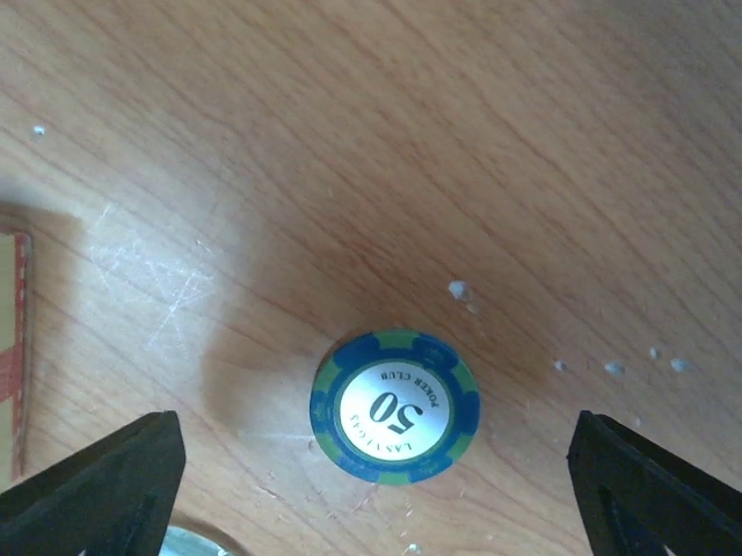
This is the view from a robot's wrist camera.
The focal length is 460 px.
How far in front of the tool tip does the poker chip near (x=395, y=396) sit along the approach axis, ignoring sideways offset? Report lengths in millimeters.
The poker chip near (x=395, y=396): 12 millimeters.
